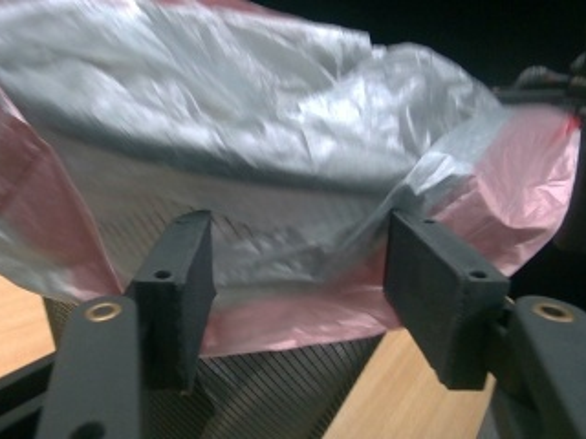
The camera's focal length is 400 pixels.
From the lens, the surface at (96, 172) is about 9.7 centimetres away.
The distance between the camera and the surface at (33, 330) comes out to 33.6 centimetres.
The camera sees the surface at (378, 383) at a depth of 39.4 centimetres.
The estimated distance from the surface at (259, 169) to the surface at (96, 172) is 4.2 centimetres.
Straight-line distance, the surface at (378, 383) to the surface at (423, 258): 34.7 centimetres.
The camera sees the surface at (423, 258) at a depth of 8.6 centimetres.
The depth at the surface at (259, 169) is 9.6 centimetres.
The camera sees the surface at (431, 333) at a depth of 8.3 centimetres.
